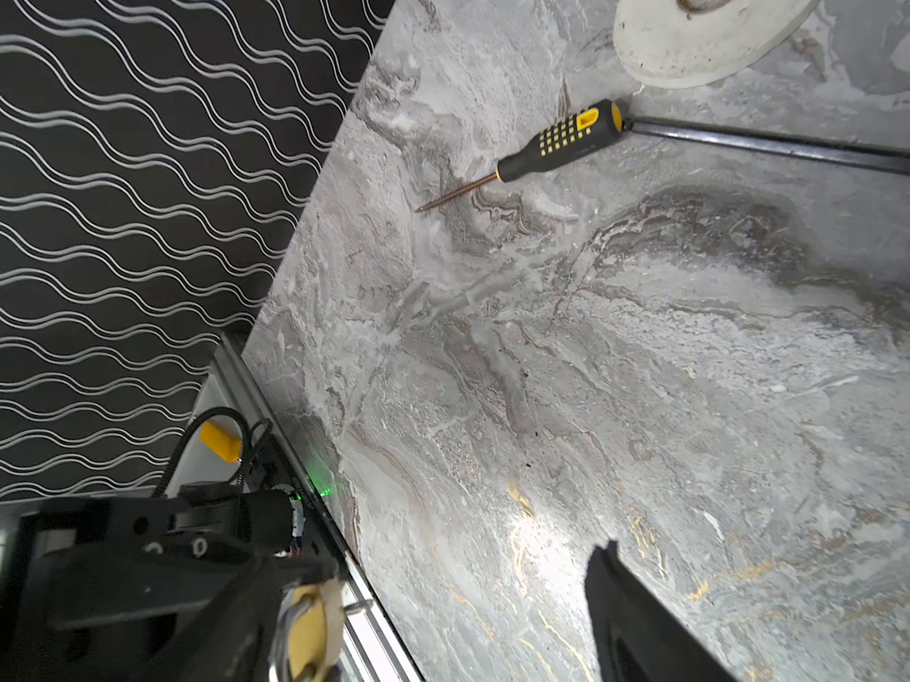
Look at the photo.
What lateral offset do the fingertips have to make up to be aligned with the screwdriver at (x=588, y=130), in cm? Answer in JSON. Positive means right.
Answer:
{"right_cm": 11.0}
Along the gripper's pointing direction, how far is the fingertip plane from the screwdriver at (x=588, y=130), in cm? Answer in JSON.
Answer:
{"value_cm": 24.3}
